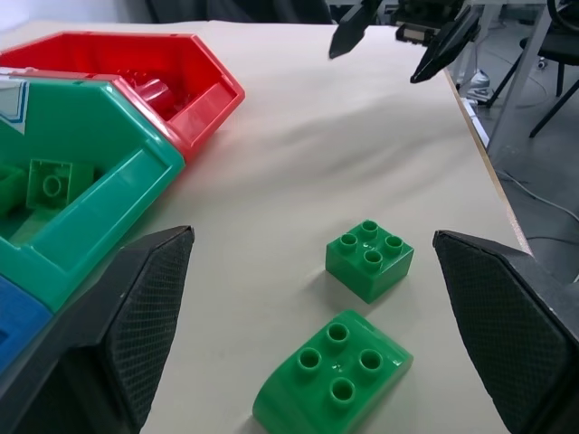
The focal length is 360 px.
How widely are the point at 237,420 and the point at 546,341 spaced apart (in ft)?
0.373

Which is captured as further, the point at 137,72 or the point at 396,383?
the point at 137,72

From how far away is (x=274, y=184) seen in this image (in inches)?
10.15

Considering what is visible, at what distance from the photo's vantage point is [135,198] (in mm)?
198

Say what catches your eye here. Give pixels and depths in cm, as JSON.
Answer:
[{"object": "rounded green block", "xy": [334, 370], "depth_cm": 13.1}, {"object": "square green block", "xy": [370, 261], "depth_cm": 17.9}]

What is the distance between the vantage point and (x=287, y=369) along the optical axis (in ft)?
0.434

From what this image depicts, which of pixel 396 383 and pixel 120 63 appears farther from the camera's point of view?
pixel 120 63

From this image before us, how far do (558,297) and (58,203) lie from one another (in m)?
0.260

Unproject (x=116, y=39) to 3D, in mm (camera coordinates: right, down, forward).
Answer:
(-158, -164, 324)

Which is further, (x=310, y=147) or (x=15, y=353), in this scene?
(x=310, y=147)

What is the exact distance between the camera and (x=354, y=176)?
26.4 cm

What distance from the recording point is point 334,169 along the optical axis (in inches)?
10.72

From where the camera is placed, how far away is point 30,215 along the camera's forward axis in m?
0.228

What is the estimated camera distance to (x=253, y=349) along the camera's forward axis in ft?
0.522

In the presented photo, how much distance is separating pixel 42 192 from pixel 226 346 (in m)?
0.169

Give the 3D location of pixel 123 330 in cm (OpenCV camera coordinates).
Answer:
(-2.8, 1.9, 6.1)

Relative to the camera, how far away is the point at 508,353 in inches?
2.73

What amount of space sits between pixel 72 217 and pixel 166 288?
0.390 ft
